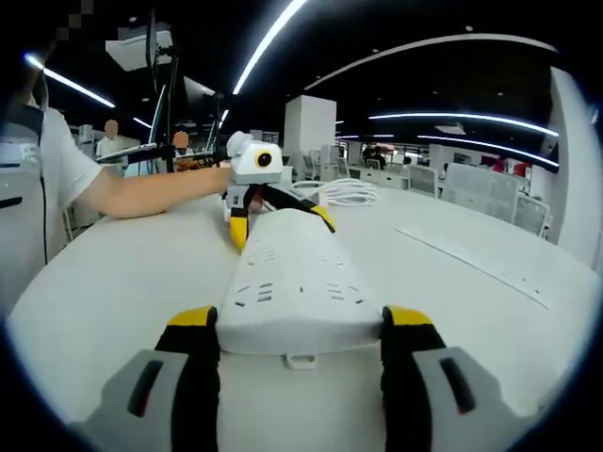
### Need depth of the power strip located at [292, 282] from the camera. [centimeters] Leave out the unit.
12

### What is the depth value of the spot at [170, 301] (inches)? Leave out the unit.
5

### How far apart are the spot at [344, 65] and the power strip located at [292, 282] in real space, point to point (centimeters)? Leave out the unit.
394

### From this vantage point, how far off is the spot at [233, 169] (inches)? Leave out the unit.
12

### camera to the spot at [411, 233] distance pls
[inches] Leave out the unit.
12

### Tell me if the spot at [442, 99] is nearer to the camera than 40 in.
no

